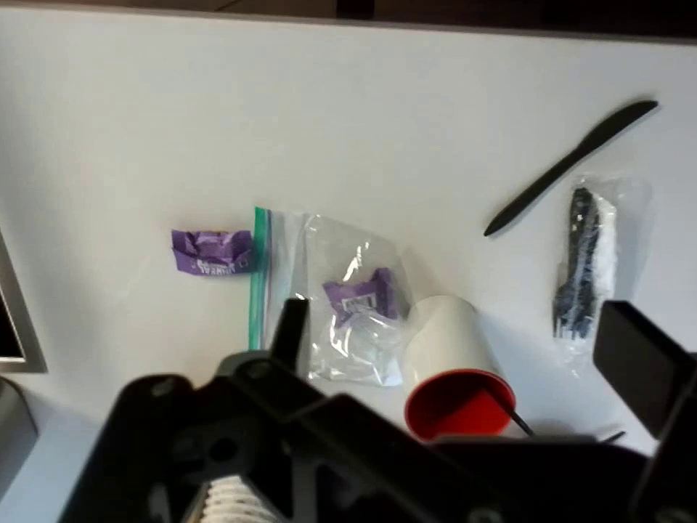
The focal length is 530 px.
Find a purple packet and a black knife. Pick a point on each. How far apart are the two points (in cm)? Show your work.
Purple packet: at (210, 253), depth ≈ 47.1 cm
Black knife: at (633, 111), depth ≈ 40.3 cm
Offset across the image ≈ 35.4 cm
Depth offset = 47.1 − 40.3 = 6.8 cm
Distance = √(offset across the image² + depth offset²) = √(35.4² + 6.8²) = 36.0 cm
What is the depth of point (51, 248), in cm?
48.5
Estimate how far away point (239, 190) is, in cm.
45.1
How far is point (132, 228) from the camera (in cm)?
47.2
